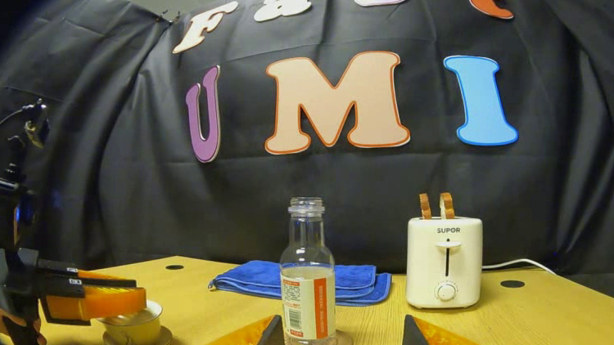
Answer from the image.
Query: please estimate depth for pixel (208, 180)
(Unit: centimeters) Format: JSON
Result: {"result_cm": 76.3}
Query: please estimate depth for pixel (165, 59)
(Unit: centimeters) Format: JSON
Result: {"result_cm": 91.7}
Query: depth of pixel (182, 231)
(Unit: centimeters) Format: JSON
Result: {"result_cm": 78.3}
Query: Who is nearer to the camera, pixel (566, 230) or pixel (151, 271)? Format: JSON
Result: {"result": "pixel (566, 230)"}
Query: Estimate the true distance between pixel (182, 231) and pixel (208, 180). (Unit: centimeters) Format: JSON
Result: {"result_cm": 22.1}
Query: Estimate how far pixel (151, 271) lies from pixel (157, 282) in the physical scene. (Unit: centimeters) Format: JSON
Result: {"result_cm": 13.1}
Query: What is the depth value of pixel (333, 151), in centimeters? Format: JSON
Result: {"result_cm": 63.7}
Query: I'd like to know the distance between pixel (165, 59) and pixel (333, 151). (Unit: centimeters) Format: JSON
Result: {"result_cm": 91.2}
